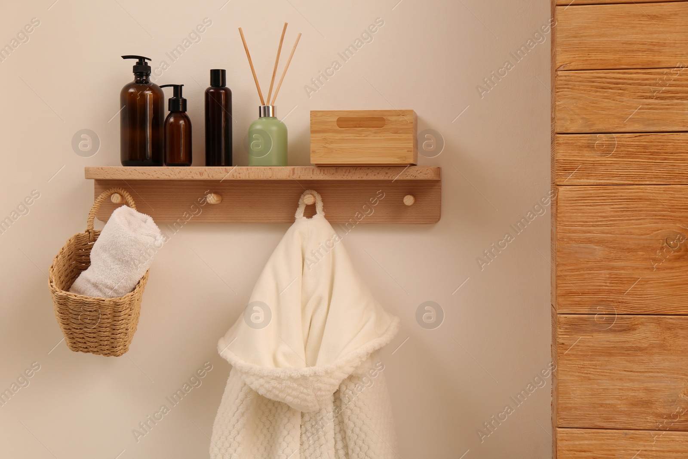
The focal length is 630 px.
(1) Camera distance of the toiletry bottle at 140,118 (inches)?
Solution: 45.5 in
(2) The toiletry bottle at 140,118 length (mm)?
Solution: 199 mm
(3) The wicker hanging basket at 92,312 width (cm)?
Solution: 16.0 cm
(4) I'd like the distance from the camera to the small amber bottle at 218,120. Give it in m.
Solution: 1.152 m
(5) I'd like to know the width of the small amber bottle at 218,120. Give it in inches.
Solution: 1.8 in
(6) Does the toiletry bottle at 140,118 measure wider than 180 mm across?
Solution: No
